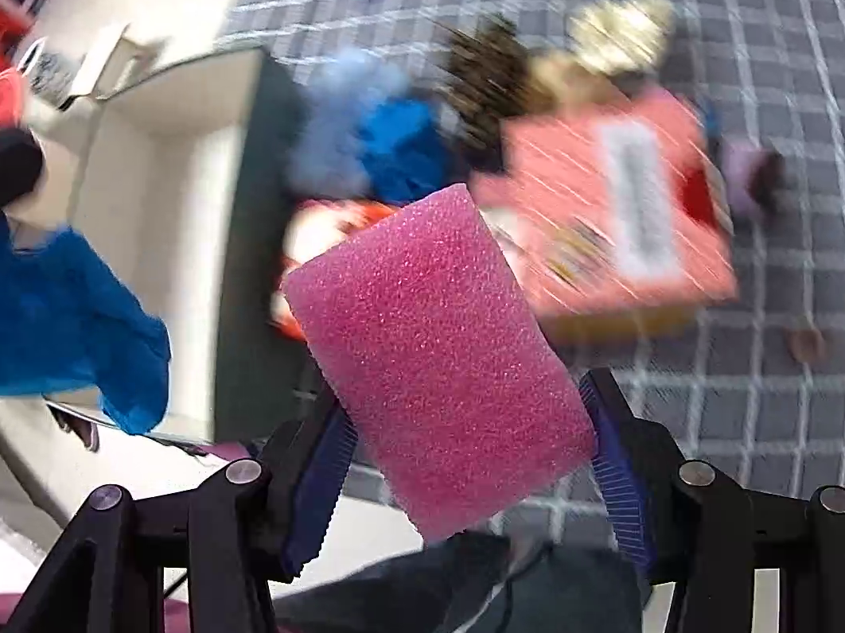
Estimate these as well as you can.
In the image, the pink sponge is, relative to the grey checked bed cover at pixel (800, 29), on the left.
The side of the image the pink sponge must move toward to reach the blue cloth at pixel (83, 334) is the left.
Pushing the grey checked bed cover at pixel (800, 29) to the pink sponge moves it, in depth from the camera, closer
